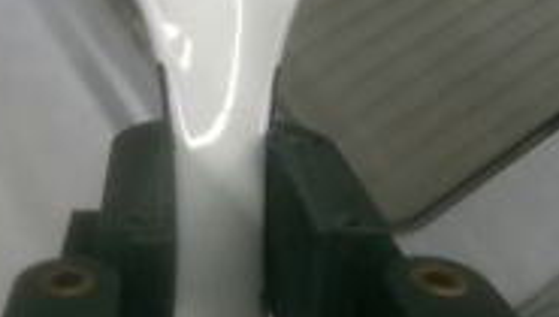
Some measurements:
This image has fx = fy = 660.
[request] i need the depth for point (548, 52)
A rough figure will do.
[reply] The camera is 26 cm from point (548, 52).
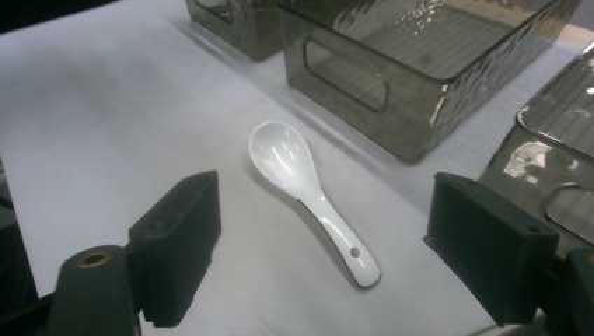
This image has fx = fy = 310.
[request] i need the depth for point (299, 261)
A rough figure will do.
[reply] The camera is 19 cm from point (299, 261).
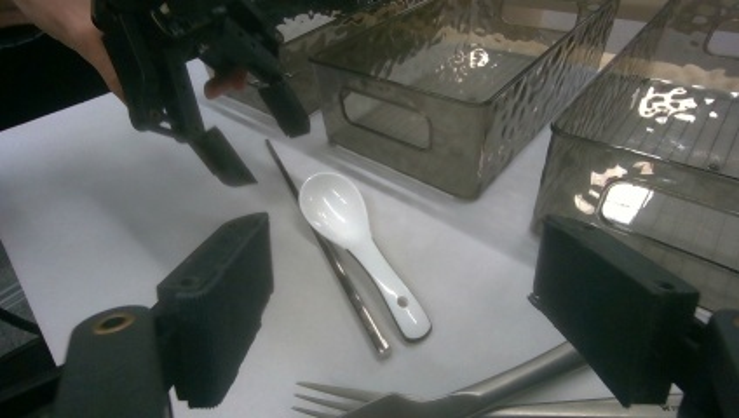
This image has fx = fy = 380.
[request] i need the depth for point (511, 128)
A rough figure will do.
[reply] The camera is 26 cm from point (511, 128).
